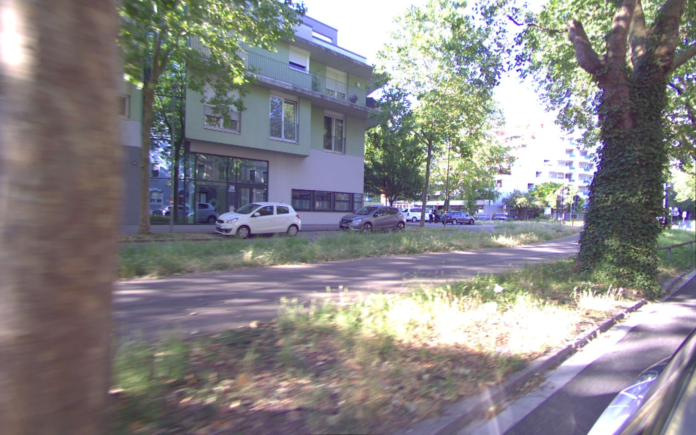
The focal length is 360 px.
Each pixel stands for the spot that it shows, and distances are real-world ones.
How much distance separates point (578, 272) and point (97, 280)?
8840 mm

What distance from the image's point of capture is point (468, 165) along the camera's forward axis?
50.3 metres

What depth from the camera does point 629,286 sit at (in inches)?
266

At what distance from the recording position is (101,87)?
64.2 inches

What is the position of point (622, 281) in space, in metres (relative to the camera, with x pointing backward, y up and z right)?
(-6.88, -1.24, 5.33)

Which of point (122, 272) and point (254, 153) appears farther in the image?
point (254, 153)

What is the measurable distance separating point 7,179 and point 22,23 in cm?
1792

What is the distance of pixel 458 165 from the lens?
163 feet

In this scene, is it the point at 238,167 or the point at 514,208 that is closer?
the point at 238,167

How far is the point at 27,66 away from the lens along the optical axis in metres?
1.46

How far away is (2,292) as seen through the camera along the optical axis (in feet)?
14.9

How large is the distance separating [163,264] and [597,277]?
821 cm

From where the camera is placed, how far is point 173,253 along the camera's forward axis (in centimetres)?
729

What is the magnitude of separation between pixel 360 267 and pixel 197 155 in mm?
18232

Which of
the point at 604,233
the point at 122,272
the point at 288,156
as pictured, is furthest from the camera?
the point at 288,156

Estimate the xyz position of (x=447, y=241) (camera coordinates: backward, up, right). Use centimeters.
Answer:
(-1155, -87, 333)

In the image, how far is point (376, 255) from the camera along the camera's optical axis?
912 centimetres

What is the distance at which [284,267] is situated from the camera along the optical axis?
700cm

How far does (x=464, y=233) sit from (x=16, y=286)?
1371 centimetres

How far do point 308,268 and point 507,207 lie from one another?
8073cm

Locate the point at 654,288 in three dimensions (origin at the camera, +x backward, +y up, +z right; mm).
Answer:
(-6808, -1373, 5891)

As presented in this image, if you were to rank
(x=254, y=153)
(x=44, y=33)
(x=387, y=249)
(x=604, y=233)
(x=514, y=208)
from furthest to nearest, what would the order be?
1. (x=514, y=208)
2. (x=254, y=153)
3. (x=387, y=249)
4. (x=604, y=233)
5. (x=44, y=33)

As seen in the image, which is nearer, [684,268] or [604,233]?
[604,233]
